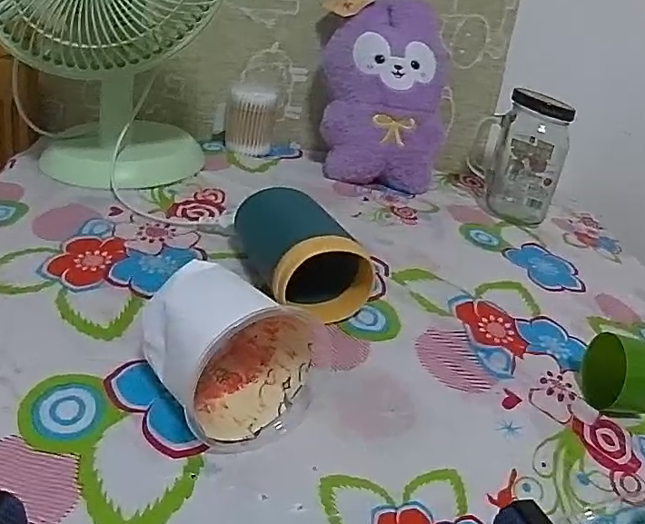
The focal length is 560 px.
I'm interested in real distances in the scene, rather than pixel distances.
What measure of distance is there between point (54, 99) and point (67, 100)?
0.054ft

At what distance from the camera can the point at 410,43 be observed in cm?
57.7

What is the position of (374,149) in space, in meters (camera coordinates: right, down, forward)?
(0.056, -0.119, 0.579)

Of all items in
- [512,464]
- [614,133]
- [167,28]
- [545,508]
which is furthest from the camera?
[614,133]

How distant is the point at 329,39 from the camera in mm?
622

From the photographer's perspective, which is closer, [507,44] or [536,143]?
[536,143]

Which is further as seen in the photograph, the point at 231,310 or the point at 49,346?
the point at 49,346

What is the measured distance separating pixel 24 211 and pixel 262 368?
27.9 centimetres

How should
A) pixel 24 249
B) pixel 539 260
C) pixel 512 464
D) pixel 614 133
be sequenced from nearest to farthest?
pixel 512 464 → pixel 24 249 → pixel 539 260 → pixel 614 133

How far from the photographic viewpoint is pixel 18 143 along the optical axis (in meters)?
0.578

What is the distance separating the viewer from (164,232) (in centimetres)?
43.6

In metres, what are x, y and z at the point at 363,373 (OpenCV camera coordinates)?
(0.025, 0.065, 0.326)

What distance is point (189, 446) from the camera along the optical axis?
253 mm

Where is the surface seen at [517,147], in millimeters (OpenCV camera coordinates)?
(210, -126, 570)

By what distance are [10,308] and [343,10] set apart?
0.460 meters

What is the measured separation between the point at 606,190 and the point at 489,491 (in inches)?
25.50

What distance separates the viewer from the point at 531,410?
1.064 ft

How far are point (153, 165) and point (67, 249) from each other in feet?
0.498

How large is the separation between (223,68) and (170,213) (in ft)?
0.804

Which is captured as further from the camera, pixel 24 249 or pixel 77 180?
pixel 77 180

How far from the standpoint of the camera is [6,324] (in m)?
0.303

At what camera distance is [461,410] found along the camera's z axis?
31.4 centimetres

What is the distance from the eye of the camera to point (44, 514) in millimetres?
200
